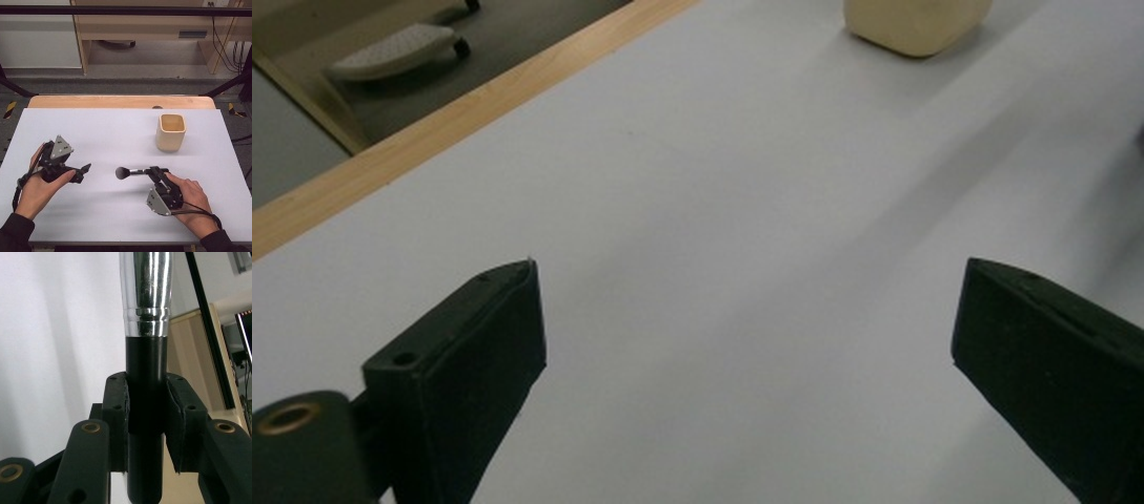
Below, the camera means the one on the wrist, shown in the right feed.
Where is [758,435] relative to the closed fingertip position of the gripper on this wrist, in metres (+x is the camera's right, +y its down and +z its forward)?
(0.015, 0.071, 0.080)

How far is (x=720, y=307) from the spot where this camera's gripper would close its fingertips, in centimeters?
12.0

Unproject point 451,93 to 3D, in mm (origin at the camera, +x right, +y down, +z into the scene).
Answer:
(-848, -544, 1550)

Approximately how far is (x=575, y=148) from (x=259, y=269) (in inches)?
8.71

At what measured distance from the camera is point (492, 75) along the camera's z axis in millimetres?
1576

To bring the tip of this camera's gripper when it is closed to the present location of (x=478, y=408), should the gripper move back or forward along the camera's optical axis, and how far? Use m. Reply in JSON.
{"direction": "back", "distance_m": 0.043}

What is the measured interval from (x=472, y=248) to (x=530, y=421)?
124mm

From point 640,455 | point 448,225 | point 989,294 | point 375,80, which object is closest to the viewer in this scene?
point 989,294

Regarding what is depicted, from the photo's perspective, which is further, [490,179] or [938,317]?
[490,179]

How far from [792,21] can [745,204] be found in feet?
0.646

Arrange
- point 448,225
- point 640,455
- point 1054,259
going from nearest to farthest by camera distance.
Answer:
1. point 640,455
2. point 1054,259
3. point 448,225

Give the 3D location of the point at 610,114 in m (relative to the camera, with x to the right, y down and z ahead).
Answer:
(-0.065, -0.102, 0.338)

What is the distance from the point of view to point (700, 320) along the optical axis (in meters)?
0.229

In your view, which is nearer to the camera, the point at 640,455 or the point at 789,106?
the point at 640,455

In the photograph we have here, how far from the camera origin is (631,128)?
32.5 centimetres

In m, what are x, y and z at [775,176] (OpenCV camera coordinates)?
(0.046, -0.045, 0.276)

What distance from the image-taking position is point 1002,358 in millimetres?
84

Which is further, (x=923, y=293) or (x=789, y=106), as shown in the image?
(x=789, y=106)

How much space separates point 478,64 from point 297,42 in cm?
63.6

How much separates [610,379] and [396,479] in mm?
162

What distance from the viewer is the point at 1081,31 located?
1.011 ft

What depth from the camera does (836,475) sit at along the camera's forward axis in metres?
0.180

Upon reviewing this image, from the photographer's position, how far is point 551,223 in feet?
0.931

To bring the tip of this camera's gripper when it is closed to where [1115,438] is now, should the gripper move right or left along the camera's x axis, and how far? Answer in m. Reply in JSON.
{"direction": "right", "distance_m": 0.049}

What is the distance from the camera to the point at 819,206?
25.9cm

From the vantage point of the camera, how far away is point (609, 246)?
26.6 cm

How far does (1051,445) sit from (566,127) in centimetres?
33.0
